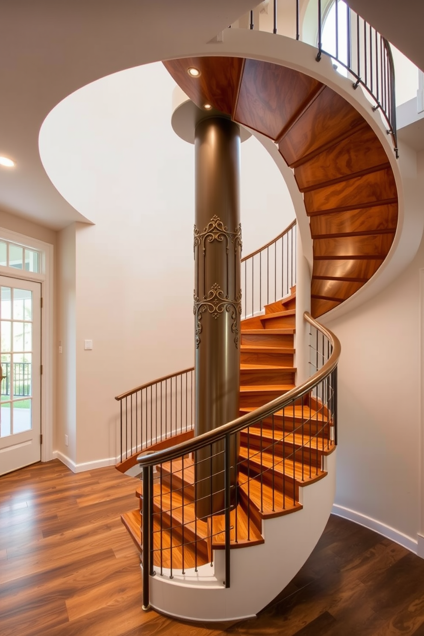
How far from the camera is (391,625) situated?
1840 mm

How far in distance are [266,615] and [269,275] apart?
385 cm

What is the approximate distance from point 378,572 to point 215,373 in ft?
5.89

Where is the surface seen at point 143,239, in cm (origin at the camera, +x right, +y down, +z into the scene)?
(-87, -99, 410)

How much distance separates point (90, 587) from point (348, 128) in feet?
10.7

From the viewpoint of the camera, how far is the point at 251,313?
16.0 feet

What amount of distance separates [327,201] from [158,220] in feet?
7.55

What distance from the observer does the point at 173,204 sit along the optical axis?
4340 mm

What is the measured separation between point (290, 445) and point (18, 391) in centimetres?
305

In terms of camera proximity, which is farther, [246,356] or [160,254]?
[160,254]

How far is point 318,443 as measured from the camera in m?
2.38

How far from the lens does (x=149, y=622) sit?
70.8 inches

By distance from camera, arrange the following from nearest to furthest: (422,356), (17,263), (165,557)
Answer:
(165,557) < (422,356) < (17,263)

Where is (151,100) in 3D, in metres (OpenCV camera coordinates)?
(-0.78, -2.80, 4.15)

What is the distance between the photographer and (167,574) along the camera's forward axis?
1.90m

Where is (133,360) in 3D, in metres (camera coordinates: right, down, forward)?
(-0.98, 0.53, 3.99)

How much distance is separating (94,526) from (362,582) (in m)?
2.02

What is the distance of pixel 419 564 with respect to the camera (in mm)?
2355

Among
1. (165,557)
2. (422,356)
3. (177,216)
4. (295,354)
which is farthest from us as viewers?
(177,216)

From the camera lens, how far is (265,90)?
1.79 m

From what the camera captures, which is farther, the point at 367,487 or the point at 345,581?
the point at 367,487

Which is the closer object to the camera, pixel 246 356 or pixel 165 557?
pixel 165 557

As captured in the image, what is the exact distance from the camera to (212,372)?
2.36m
